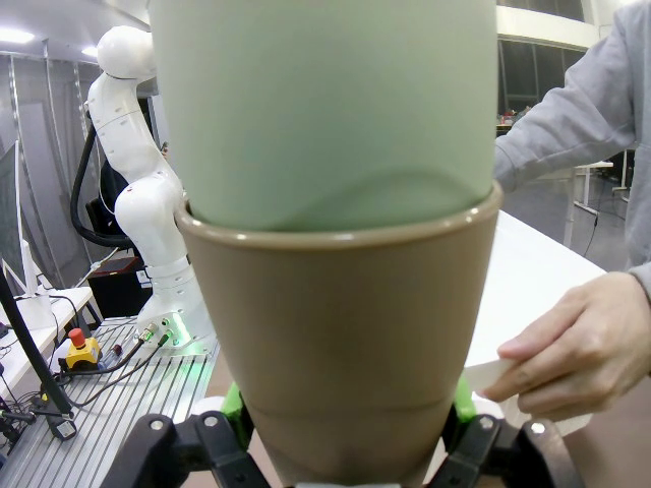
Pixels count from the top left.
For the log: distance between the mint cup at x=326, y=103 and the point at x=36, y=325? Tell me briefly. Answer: They're about 1.039m apart.
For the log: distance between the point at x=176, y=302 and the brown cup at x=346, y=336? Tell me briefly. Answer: They're about 0.808m apart.
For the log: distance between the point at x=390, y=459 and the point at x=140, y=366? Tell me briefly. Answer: They're about 0.791m apart.
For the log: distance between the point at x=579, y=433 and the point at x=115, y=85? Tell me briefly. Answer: They're about 0.932m apart.
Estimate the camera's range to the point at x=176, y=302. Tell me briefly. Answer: It's about 0.790m away.
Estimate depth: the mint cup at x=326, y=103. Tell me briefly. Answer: Roughly 0.051m.
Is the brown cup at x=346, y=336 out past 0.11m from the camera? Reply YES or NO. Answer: NO
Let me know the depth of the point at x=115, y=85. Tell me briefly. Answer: 0.589m from the camera.
